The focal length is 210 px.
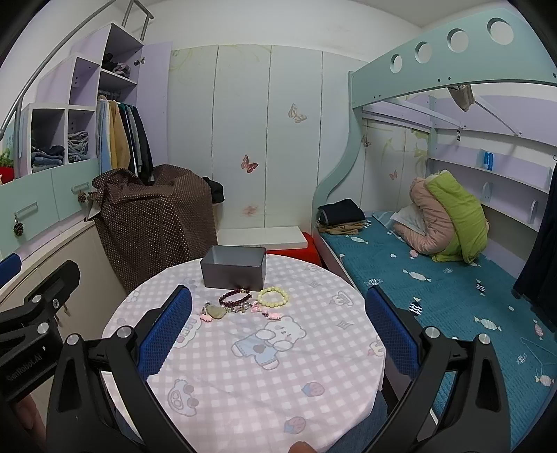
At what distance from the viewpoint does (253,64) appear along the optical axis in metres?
1.23

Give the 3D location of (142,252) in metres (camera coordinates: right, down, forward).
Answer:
(-0.632, 0.117, 0.859)

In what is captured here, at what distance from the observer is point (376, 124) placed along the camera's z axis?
1.47 meters

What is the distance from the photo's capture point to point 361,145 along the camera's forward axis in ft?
5.02

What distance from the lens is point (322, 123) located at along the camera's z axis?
144.8 centimetres

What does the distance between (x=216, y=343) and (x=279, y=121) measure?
1.46m

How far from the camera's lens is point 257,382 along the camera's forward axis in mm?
259

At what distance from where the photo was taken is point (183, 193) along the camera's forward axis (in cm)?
91.7

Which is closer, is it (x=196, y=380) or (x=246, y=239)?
(x=196, y=380)

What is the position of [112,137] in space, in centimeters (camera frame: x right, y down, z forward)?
(-91.4, -49.1, 84.6)

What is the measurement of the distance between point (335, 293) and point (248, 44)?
1691 mm

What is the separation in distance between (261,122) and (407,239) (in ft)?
4.29

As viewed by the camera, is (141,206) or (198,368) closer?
(198,368)

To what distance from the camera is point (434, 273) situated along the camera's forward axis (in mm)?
959

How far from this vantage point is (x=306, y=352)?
12.38 inches

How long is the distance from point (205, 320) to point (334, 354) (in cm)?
24.7

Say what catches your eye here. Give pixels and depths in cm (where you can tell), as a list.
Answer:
- round table [244,366]: 28.7 cm
- grey open box [234,267]: 45.8 cm
- dark red bead bracelet [235,299]
- pale yellow bead bracelet [273,297]
- green stone pendant [215,312]: 39.6 cm
- teal mattress [435,279]: 90.7 cm

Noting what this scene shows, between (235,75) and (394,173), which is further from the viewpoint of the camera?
(394,173)
